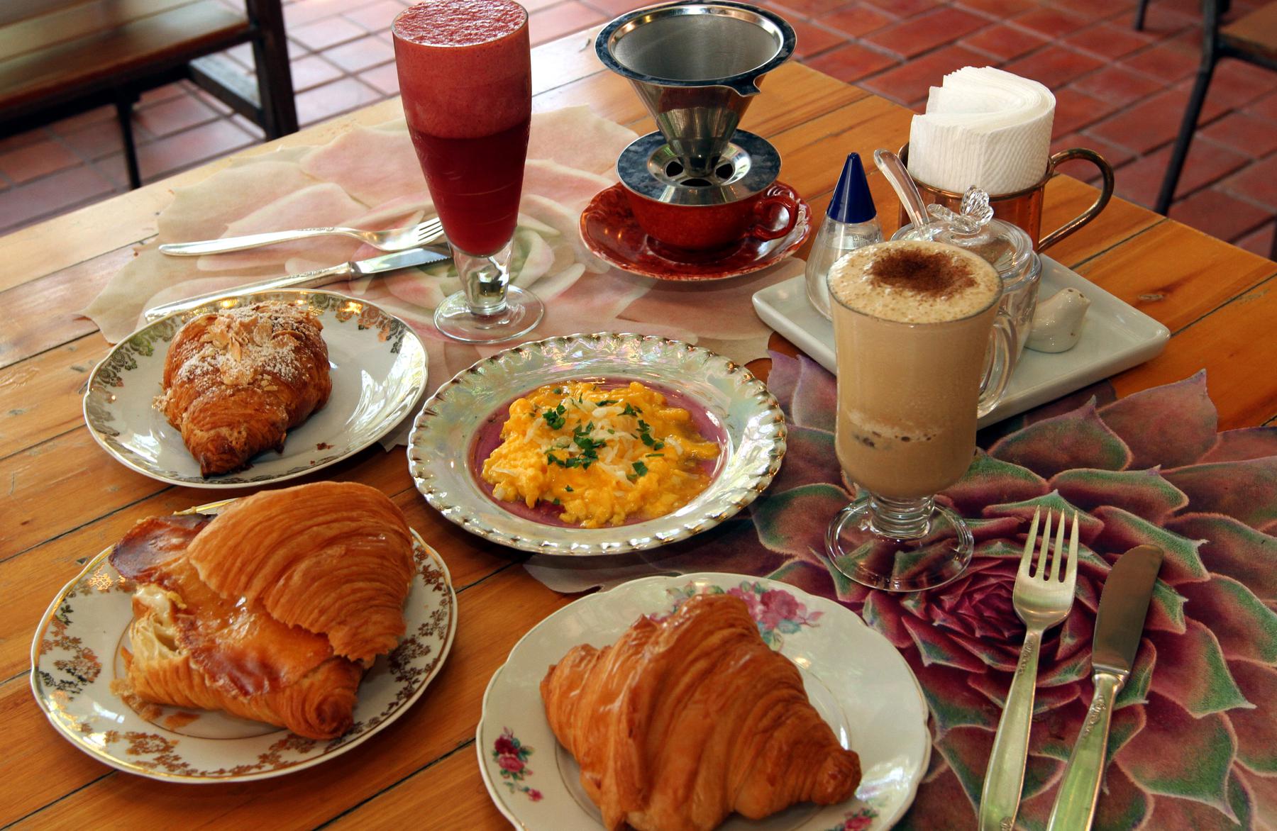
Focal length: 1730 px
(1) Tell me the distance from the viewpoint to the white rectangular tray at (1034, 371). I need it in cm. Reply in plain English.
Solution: Seen from the camera, the white rectangular tray at (1034, 371) lies at a depth of 89.0 cm.
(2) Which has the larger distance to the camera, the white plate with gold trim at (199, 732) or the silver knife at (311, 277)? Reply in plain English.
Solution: When the white plate with gold trim at (199, 732) and the silver knife at (311, 277) are compared by camera distance, the farther is the silver knife.
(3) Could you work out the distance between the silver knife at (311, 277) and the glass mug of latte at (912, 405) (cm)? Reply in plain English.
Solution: The direct distance between the silver knife at (311, 277) and the glass mug of latte at (912, 405) works out to 40.3 cm.
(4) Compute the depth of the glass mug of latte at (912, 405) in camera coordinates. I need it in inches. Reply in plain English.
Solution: From where the picture was taken, the glass mug of latte at (912, 405) is about 29.9 in away.
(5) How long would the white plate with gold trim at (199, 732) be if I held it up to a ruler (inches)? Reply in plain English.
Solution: The estimate for the length of the white plate with gold trim at (199, 732) is 6.7 in.
